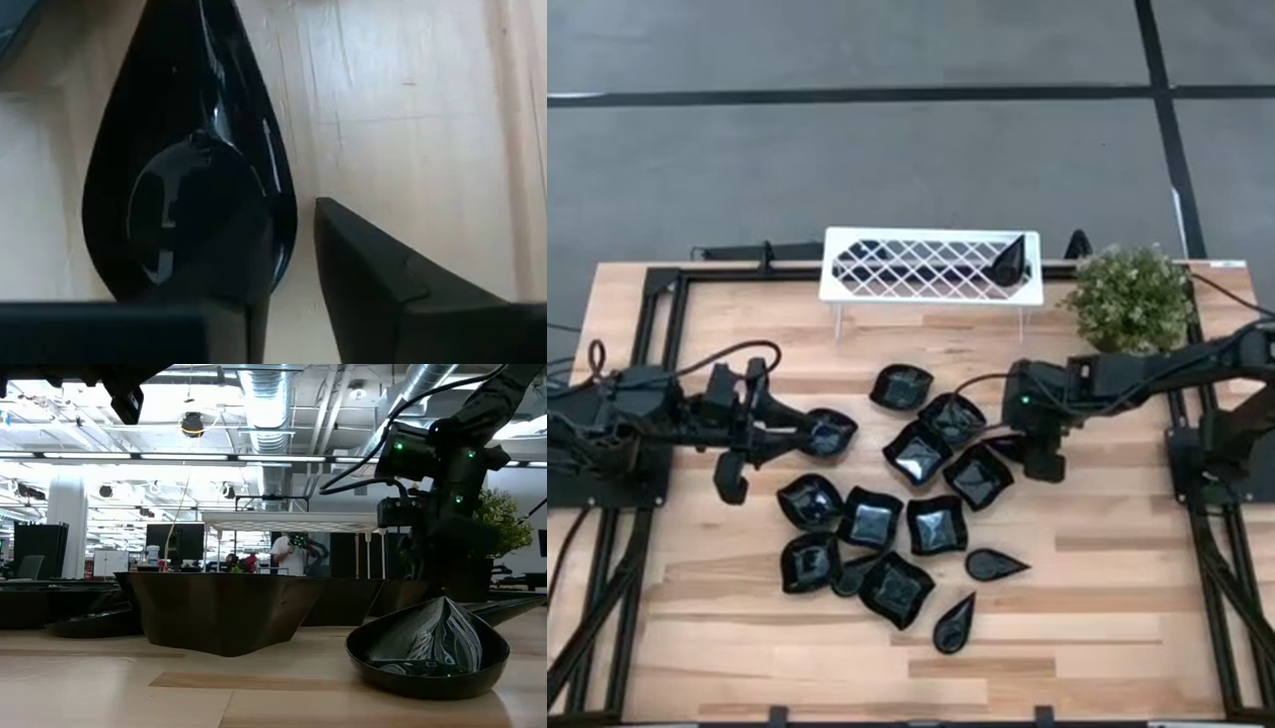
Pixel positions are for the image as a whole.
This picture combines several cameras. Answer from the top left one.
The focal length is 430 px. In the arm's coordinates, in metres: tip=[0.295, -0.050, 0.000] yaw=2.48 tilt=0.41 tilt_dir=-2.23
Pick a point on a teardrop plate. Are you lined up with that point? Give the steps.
Teardrop plate: pixel (187, 177)
Spot straight below the gripper: (292, 212)
Offset right in the picture ≈ -0.025 m
Offset up in the picture ≈ 0.010 m
Picture right, in the arm's axes = (cos(yaw), sin(yaw)) = (cos(2.48), sin(2.48)) = (-0.789, 0.614)
Picture up, in the arm's axes = (-sin(yaw), cos(yaw)) = (-0.614, -0.789)
Move = offset right * picture right + offset up * picture up = -0.025 * (-0.789, 0.614) + 0.010 * (-0.614, -0.789) = (0.014, -0.023) m
Target = tip + move = (0.295, -0.050) + (0.014, -0.023) = (0.309, -0.073) m
Length of the move = sqrt(0.014^2 + (-0.023)^2) = 0.027 m
Lined up (within 0.02 m)? 0.027 >= 0.02, so no
